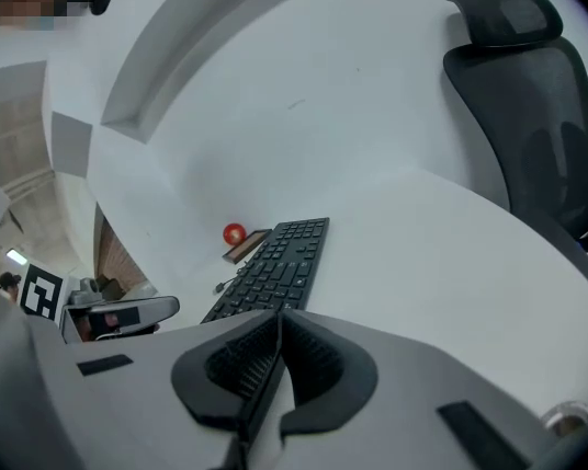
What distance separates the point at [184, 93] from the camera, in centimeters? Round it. 38 centimeters
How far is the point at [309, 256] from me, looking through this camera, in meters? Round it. 0.25 meters
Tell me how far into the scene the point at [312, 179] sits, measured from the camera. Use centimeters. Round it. 45 centimeters
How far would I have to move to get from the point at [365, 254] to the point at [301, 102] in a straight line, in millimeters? 396 millimeters
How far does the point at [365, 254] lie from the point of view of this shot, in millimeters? 230 millimeters
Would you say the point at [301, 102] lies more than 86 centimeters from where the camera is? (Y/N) N
